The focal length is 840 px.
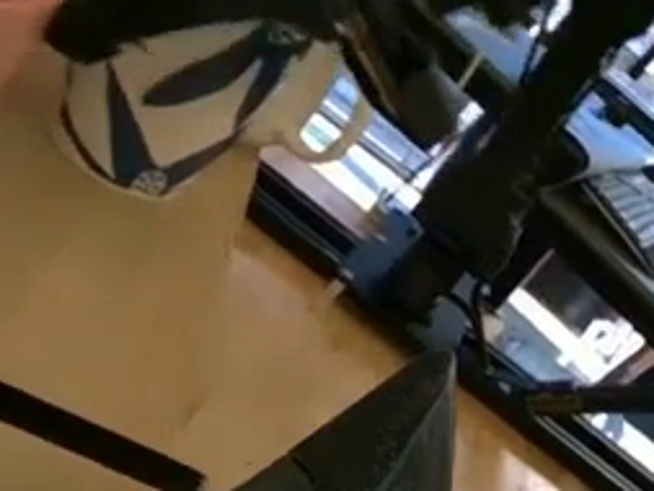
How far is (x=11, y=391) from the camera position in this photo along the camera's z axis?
0.745 feet

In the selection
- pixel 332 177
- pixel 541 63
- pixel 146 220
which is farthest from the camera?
pixel 332 177

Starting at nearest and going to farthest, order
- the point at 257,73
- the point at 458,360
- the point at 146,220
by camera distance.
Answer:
the point at 257,73 → the point at 146,220 → the point at 458,360

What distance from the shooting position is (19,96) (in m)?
0.40

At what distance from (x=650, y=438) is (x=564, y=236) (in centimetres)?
37.8

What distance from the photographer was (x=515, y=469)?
693 mm

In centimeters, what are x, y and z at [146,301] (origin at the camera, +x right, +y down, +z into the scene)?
(-6.6, 2.1, 34.2)

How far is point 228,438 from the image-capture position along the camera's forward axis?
1.763 ft

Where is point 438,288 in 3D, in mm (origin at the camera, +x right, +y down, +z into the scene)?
(100, 38, 739)

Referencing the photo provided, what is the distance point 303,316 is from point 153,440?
401 mm

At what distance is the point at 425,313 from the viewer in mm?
743

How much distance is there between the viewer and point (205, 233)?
39.9cm

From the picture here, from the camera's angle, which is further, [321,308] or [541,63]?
[321,308]

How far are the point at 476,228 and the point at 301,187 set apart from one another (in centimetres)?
19.7

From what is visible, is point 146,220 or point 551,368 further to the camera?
point 551,368

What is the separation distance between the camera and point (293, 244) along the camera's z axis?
0.76 metres

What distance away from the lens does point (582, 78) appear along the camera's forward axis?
0.57 metres

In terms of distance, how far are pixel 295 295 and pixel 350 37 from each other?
1.437 ft

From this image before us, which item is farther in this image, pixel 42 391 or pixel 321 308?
pixel 321 308

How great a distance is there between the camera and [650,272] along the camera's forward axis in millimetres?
1151

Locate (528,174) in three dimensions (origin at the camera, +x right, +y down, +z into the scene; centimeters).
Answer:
(15.9, -5.6, 64.5)

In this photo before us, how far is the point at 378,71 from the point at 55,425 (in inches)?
5.85

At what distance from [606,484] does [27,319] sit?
593 millimetres
